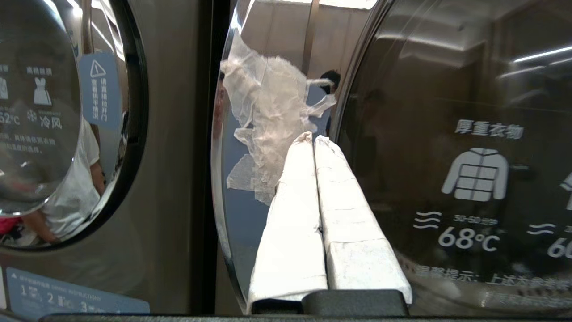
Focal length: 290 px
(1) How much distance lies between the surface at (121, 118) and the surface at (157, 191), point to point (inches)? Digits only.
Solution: 4.3
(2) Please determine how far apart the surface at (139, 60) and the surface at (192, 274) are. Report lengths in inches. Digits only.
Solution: 12.6
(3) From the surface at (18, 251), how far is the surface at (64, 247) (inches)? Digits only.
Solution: 4.0
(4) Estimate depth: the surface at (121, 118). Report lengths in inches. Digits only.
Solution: 15.2
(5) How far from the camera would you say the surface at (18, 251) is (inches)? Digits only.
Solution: 19.2
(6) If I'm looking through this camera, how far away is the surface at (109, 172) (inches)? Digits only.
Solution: 16.0
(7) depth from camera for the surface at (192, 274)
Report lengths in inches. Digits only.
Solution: 18.1
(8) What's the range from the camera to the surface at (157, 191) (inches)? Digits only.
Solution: 16.4
